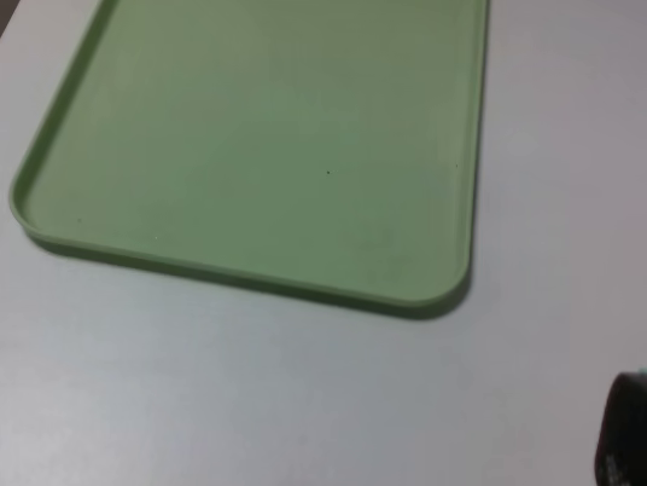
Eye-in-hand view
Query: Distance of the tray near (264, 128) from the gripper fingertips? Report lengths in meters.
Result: Approximately 0.339 meters
